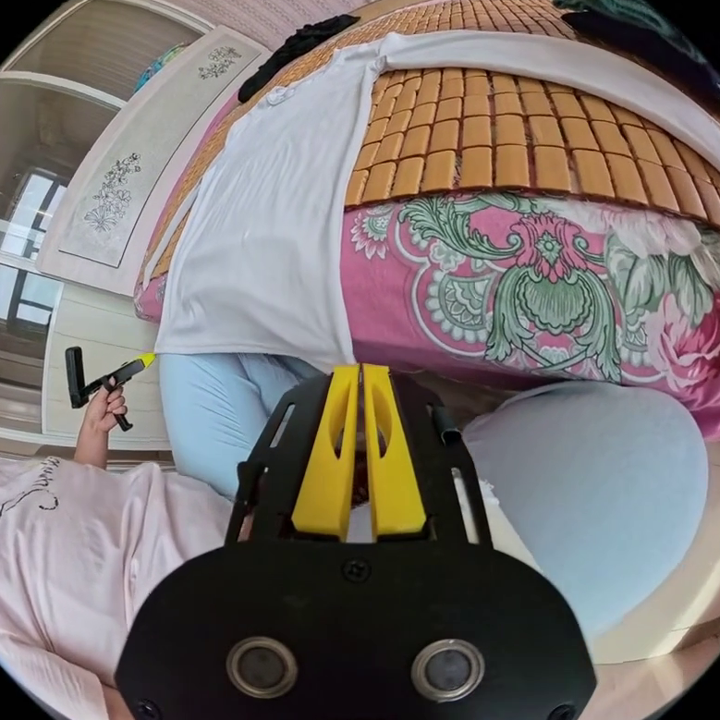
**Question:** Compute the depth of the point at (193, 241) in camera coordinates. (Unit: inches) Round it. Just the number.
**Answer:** 16

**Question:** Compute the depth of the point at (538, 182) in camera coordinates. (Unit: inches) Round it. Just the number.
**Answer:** 5

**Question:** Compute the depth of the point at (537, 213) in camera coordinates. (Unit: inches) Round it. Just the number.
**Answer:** 5

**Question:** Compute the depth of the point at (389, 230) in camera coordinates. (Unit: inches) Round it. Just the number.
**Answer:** 7

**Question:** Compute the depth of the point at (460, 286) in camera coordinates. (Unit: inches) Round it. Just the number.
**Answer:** 6

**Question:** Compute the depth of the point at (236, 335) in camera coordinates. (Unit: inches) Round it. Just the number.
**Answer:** 13

